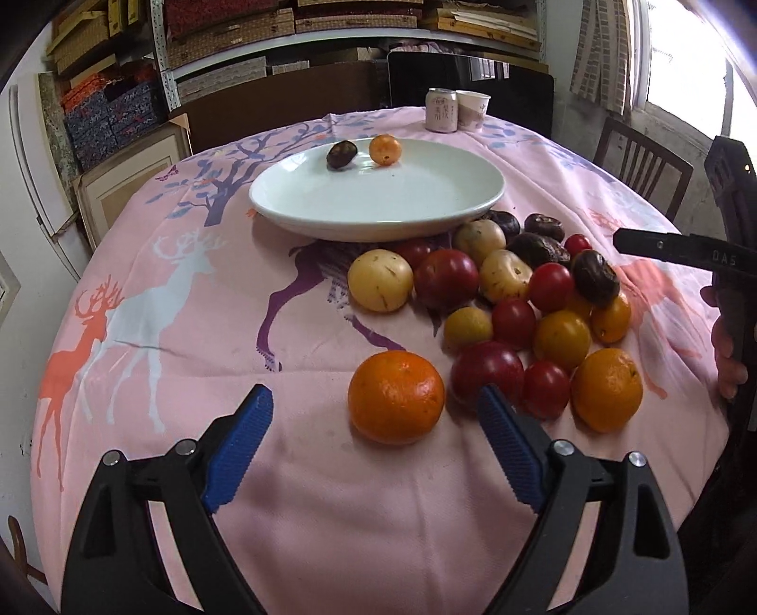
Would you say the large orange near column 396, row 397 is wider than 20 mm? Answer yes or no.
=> yes
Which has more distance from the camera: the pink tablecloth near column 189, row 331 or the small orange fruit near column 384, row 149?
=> the small orange fruit
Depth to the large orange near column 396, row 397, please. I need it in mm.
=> 114 mm
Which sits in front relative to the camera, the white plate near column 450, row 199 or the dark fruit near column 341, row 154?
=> the white plate
